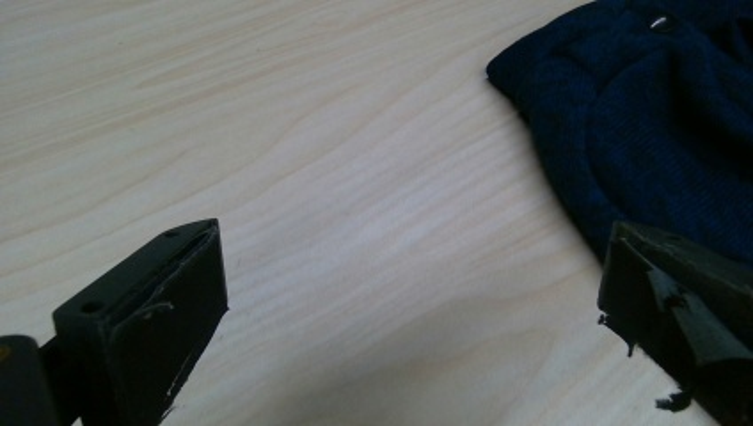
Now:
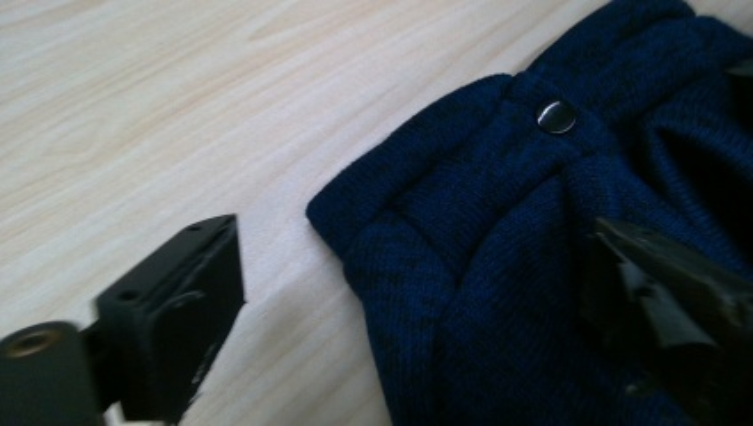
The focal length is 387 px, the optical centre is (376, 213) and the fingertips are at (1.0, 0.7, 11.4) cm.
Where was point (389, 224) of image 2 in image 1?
[556, 58]
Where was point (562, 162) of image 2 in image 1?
[665, 47]
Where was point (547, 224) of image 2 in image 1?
[657, 72]
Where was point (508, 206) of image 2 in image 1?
[632, 60]
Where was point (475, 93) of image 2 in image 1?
[609, 1]
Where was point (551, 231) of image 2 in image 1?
[658, 80]
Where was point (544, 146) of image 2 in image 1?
[652, 39]
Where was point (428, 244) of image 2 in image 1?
[582, 68]
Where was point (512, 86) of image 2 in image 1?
[633, 1]
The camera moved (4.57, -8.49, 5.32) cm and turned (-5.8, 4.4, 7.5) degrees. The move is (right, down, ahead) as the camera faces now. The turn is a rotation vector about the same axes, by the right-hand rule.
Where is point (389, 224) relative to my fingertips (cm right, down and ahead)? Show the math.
In image 1: (556, 58)
Lens distortion: small
Corrected for the turn = (556, 58) rotated by (5.8, -4.4, -7.5) degrees = (505, -5)
Parallax in y = -5 - 224 = -229 px
Pixels from centre = -5 - 213 = -218 px
Depth = (focal length * move down - pixels from centre * move ahead) / parallax = (387 * (-8.49) - (-218) * 5.32) / (-229) = (-3285.63 - (-1159.76)) / (-229) = -2125.87 / (-229) = 9.3 cm
Right of the camera = (x - centre x) * depth / focal length = (389 - 376) * 9.3 / 387 = 0.3 cm
Down from the camera = (y - centre y) * depth / focal length = (224 - 213) * 9.3 / 387 = 0.3 cm
From the fingertips = (right, down, depth) - fingertips = (0.3, 0.3, 9.3) - (1.0, 0.7, 11.4) = (-0.7, -0.4, -2.1) cm
Between the fingers? maybe
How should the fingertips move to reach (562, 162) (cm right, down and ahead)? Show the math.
In image 1: (665, 47)
Lens distortion: small
Corrected for the turn = (665, 47) rotated by (5.8, -4.4, -7.5) degrees = (609, -27)
Parallax in y = -27 - 162 = -189 px
Pixels from centre = -27 - 213 = -240 px
Depth = (focal length * move down - pixels from centre * move ahead) / parallax = (387 * (-8.49) - (-240) * 5.32) / (-189) = (-3285.63 - (-1276.8)) / (-189) = -2008.83 / (-189) = 10.6 cm
Right of the camera = (x - centre x) * depth / focal length = (562 - 376) * 10.6 / 387 = 5.1 cm
Down from the camera = (y - centre y) * depth / focal length = (162 - 213) * 10.6 / 387 = -1.4 cm
From the fingertips = (right, down, depth) - fingertips = (5.1, -1.4, 10.6) - (1.0, 0.7, 11.4) = (4.1, -2.1, -0.8) cm
Between the fingers? no
